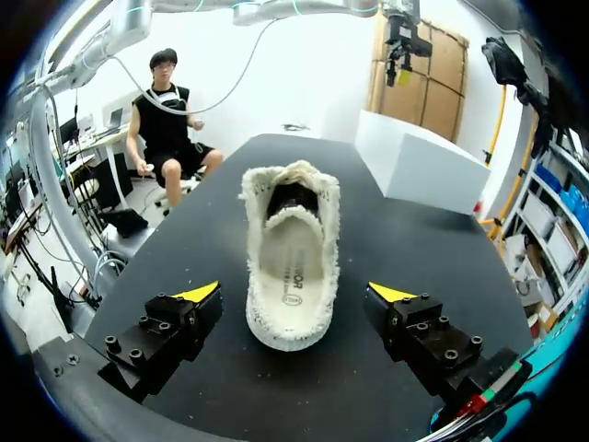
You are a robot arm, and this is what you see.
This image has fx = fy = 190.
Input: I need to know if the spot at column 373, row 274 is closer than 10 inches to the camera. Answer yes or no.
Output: Yes.
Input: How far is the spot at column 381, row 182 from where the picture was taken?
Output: Roughly 39.5 centimeters.
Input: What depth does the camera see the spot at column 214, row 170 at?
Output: Roughly 40.3 centimeters from the viewpoint.
